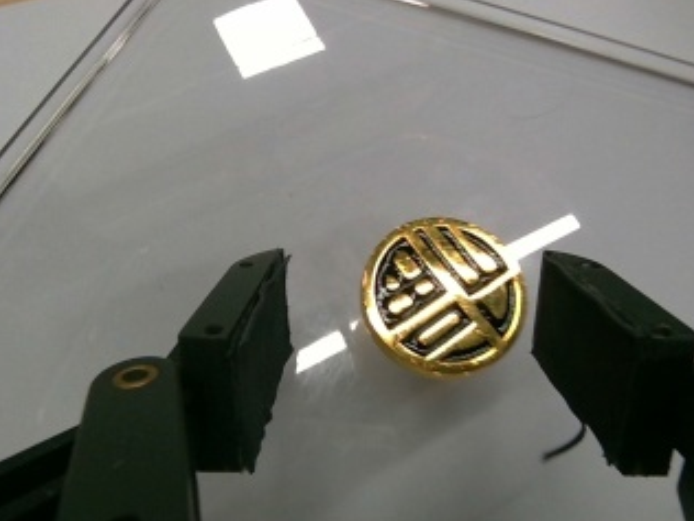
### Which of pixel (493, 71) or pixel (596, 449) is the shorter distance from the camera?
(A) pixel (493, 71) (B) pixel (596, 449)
B

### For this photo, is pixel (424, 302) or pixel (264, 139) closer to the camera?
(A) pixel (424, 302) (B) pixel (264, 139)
A

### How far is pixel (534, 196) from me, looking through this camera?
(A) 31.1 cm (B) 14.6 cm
B

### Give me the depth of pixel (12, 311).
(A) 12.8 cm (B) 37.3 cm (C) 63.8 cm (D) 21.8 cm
A

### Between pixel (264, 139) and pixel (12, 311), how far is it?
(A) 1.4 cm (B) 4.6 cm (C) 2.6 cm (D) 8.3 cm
D

